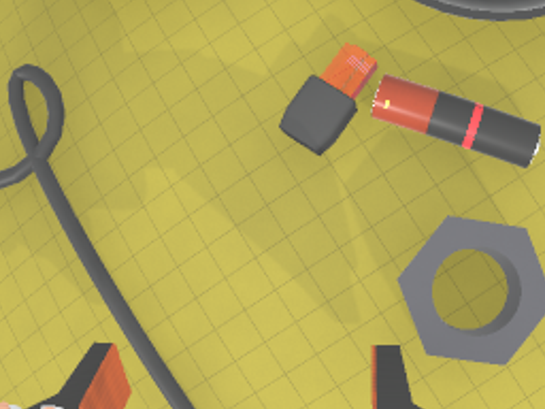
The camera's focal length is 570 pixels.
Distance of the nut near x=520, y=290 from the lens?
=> About 0.144 m
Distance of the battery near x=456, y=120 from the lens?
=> About 0.158 m
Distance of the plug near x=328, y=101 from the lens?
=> About 0.169 m
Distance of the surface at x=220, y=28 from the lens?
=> About 0.194 m
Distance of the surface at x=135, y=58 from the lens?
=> About 0.200 m
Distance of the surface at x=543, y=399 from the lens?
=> About 0.155 m
